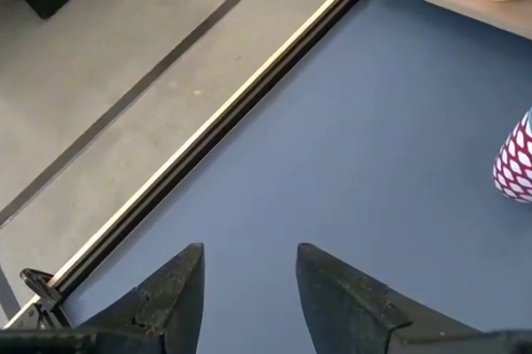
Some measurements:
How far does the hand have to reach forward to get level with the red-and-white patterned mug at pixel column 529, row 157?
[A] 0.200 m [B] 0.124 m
[A]
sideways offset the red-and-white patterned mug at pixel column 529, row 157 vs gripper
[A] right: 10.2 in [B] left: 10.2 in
[A]
